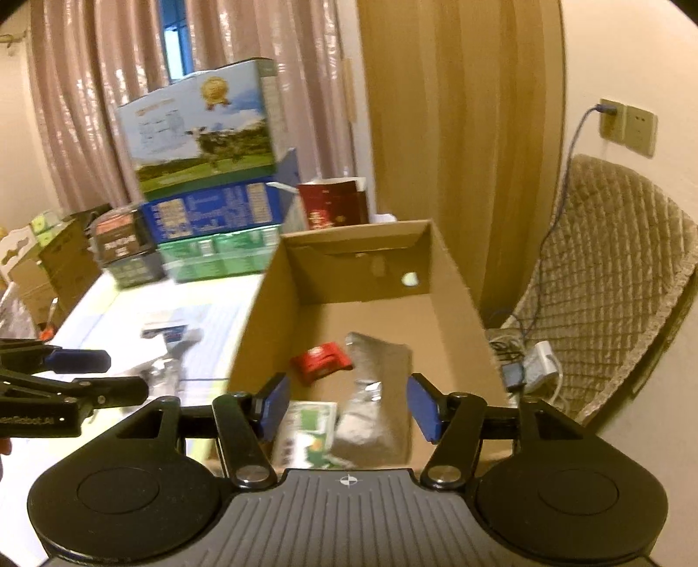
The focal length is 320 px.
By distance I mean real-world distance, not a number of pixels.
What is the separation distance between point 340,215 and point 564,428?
1.601ft

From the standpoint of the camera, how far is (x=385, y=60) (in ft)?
1.774

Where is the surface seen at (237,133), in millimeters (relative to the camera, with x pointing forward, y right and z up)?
(448, -174, 267)

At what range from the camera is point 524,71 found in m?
0.533

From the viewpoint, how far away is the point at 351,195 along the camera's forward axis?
493mm

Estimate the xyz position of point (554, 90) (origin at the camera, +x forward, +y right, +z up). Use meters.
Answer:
(0.552, 0.506, 0.518)

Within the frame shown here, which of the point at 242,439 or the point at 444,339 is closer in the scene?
the point at 242,439

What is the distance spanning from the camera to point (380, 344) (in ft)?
1.267

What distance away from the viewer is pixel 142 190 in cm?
50.5

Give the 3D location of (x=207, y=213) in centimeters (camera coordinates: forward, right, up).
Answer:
(54.3, -25.6, 16.1)

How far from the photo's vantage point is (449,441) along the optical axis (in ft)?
0.225

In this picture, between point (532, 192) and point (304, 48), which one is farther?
point (304, 48)

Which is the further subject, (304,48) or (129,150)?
(304,48)

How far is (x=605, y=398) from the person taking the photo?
48.1 centimetres

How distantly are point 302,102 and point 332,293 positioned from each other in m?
1.196

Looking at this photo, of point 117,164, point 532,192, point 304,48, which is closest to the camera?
point 532,192

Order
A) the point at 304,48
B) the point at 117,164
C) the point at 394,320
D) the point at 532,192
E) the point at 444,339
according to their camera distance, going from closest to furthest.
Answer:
the point at 444,339, the point at 394,320, the point at 532,192, the point at 304,48, the point at 117,164

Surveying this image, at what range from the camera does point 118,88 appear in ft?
3.503

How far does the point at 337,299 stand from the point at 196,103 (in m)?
0.398

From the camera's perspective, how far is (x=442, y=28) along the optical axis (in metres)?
0.487

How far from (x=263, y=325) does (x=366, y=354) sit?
117 mm

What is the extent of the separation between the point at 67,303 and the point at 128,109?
42.50 inches

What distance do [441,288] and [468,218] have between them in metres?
0.458
